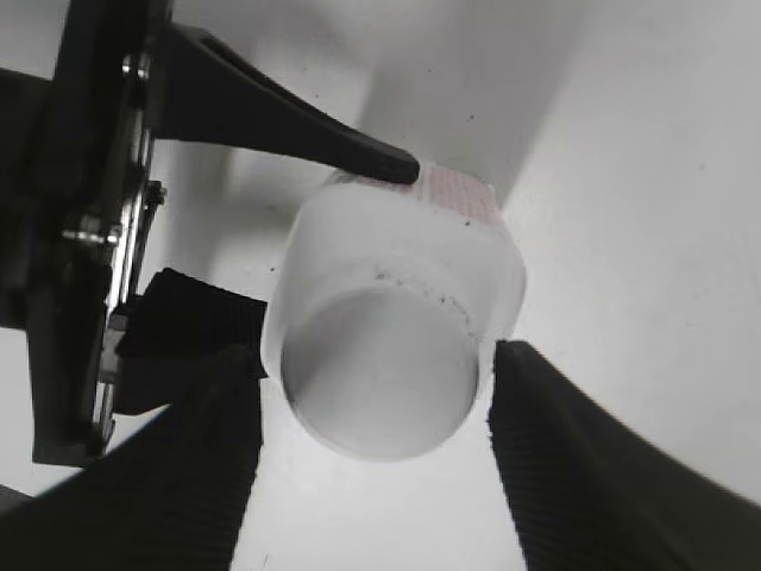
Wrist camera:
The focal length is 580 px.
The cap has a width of 38mm.
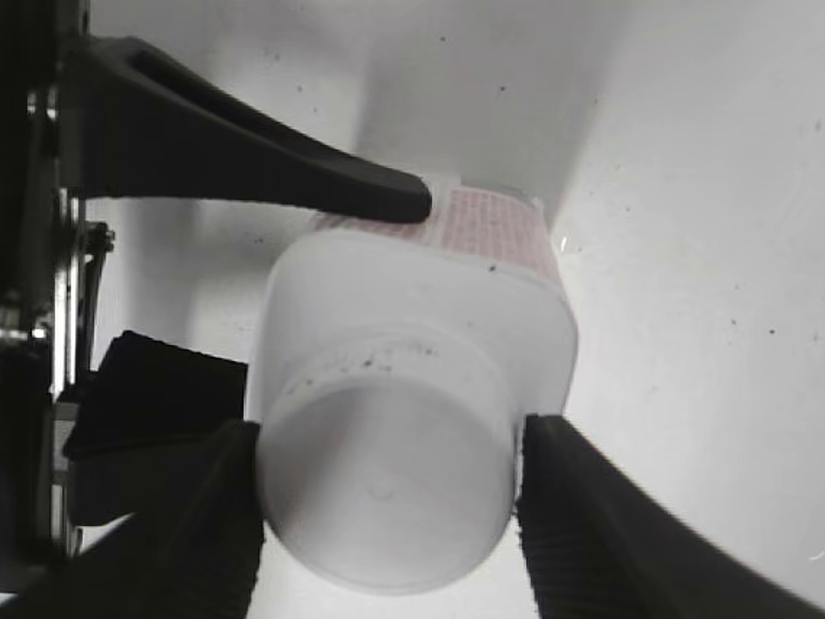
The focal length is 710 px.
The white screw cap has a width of 37mm.
